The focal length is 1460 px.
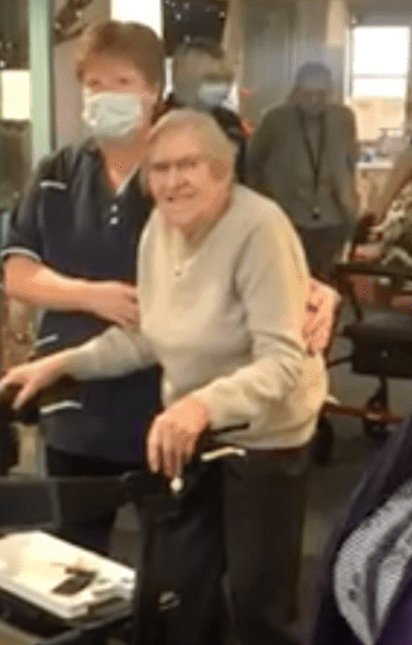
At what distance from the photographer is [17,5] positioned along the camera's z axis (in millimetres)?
4459

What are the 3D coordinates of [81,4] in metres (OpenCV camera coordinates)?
(-0.52, -1.31, 6.10)

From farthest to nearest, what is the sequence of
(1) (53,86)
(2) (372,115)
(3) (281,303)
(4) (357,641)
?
(2) (372,115), (1) (53,86), (3) (281,303), (4) (357,641)

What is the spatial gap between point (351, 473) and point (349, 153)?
1942 mm

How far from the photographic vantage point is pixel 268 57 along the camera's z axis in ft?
38.1

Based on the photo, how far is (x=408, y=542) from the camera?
1226 millimetres

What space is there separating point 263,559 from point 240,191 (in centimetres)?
63

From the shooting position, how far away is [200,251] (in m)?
2.46

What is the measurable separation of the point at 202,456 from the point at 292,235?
0.43 metres

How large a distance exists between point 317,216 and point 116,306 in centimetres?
395

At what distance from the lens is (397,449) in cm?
132

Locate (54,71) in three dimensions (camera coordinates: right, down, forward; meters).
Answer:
(-0.47, -0.78, 4.57)

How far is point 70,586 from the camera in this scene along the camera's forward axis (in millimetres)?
2537

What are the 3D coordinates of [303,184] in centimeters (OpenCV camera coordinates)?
(43, -61, 652)

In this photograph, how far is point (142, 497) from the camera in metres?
2.35

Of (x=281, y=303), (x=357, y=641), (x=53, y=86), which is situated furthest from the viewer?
(x=53, y=86)

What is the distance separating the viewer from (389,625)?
112cm

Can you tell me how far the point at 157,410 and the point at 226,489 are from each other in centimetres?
29

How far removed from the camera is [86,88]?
277 centimetres

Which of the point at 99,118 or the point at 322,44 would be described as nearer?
the point at 99,118

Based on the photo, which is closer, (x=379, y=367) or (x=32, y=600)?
(x=32, y=600)

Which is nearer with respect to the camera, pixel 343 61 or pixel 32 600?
pixel 32 600

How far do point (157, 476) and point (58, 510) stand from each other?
199 mm
